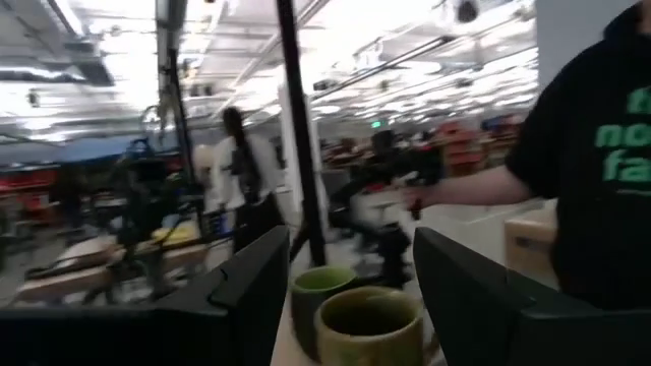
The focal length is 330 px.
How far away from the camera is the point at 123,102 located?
15.226 feet

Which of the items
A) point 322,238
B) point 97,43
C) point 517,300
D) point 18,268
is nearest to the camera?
point 517,300

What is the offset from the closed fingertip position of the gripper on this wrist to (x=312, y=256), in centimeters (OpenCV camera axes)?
(-4.8, 15.7, 71.0)

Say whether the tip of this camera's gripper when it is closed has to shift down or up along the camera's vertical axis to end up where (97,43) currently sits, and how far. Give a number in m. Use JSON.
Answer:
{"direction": "up", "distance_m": 1.722}

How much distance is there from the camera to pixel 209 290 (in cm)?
6.6

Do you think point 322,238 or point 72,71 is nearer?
point 322,238

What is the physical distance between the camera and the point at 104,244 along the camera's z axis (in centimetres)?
196.8

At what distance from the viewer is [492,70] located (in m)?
4.690

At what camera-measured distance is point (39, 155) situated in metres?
4.359

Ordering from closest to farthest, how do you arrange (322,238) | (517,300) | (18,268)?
(517,300) → (322,238) → (18,268)

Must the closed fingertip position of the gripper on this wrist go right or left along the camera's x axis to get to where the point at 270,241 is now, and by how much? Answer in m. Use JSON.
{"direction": "left", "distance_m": 0.027}

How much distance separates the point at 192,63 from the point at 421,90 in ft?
11.281

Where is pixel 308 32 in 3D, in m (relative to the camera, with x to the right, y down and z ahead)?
(-0.259, -2.082, 4.434)

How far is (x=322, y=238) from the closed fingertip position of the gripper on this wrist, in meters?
0.716

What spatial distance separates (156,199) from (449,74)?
5.004 meters

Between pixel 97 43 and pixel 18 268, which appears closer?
pixel 97 43

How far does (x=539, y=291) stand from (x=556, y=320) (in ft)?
0.056

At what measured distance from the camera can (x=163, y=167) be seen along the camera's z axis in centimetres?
62.9

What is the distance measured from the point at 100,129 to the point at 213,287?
5.594m

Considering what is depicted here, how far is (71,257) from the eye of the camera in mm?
1772

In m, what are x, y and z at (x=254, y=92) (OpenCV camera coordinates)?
(-1.183, -1.523, 5.330)

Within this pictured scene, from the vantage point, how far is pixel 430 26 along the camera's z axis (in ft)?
14.927

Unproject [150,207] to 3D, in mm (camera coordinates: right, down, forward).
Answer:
(-329, 41, 606)

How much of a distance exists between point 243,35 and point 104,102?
2.172 metres

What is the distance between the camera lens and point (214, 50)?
15.240ft

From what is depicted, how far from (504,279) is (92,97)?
5.669 m

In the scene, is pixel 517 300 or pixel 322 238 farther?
pixel 322 238
